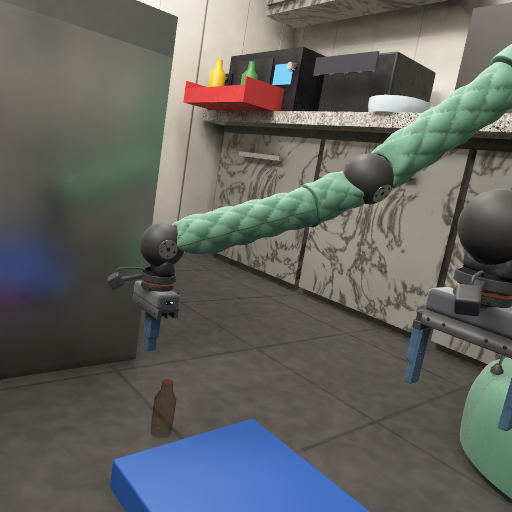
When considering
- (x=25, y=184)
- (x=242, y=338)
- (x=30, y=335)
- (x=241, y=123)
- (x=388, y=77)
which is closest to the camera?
(x=25, y=184)

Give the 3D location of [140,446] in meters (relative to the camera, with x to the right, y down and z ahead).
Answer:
(-0.238, 0.392, 0.943)

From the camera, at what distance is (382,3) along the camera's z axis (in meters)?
2.39

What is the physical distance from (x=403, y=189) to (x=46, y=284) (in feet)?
4.68

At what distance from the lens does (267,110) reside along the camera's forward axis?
7.819ft

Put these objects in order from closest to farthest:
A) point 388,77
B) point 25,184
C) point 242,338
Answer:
point 25,184, point 242,338, point 388,77

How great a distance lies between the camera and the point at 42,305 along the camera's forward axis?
1129 mm

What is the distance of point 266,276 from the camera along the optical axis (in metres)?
2.62

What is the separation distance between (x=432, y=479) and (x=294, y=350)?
0.68 metres

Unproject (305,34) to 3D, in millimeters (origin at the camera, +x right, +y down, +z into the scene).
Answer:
(334, -1492, 3089)

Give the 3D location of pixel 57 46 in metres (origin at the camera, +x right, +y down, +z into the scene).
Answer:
(-0.439, -0.463, 1.013)

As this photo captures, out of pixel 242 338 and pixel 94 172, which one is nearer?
pixel 94 172

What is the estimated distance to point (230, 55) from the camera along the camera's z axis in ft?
9.46

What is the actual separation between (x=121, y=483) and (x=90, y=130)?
2.603 ft

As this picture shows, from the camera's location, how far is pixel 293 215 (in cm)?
98.0

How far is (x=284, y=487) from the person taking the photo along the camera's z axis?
693 millimetres

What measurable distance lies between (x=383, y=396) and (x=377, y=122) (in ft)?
3.64

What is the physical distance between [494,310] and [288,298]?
1.80 m

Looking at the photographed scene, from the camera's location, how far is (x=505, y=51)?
1021 millimetres

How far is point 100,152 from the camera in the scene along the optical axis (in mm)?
1129

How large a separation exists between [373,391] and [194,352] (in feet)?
1.85

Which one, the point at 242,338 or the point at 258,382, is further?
the point at 242,338
